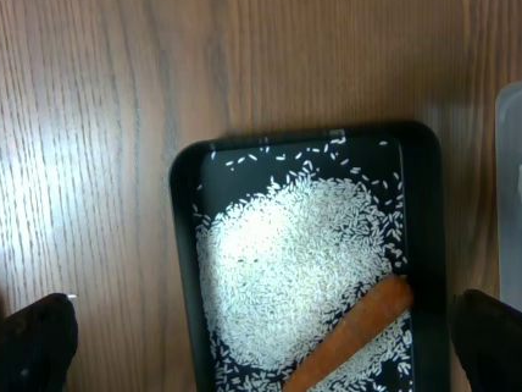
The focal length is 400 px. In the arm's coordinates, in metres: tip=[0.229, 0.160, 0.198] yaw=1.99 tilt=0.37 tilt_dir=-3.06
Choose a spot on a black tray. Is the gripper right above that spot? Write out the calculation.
Black tray: pixel (182, 233)
Where the gripper would land: (222, 189)
Error right in the image ≈ -0.031 m
Error up in the image ≈ -0.032 m
Image right, in the arm's axes = (cos(yaw), sin(yaw)) = (cos(1.99), sin(1.99)) = (-0.407, 0.913)
Image up, in the arm's axes = (-sin(yaw), cos(yaw)) = (-0.913, -0.407)
Move = error right * image right + error up * image up = -0.031 * (-0.407, 0.913) + (-0.032) * (-0.913, -0.407) = (0.042, -0.015) m
Target = tip + move = (0.229, 0.160) + (0.042, -0.015) = (0.271, 0.145) m
Length of the move = sqrt(0.042^2 + (-0.015)^2) = 0.045 m
Lined up (within 0.02 m)? 0.045 >= 0.02, so no
